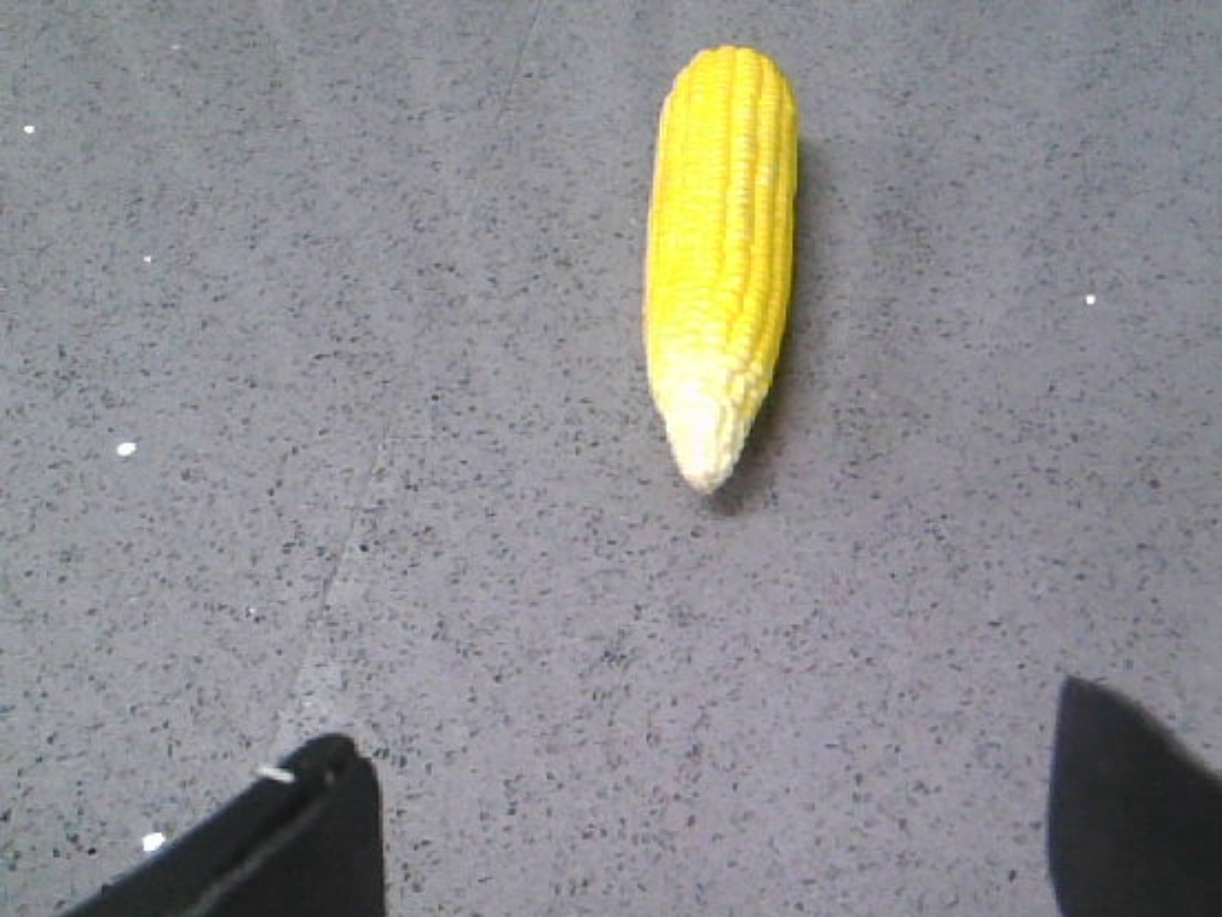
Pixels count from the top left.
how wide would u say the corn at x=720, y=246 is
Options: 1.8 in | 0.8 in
1.8 in
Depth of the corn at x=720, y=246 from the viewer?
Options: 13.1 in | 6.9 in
13.1 in
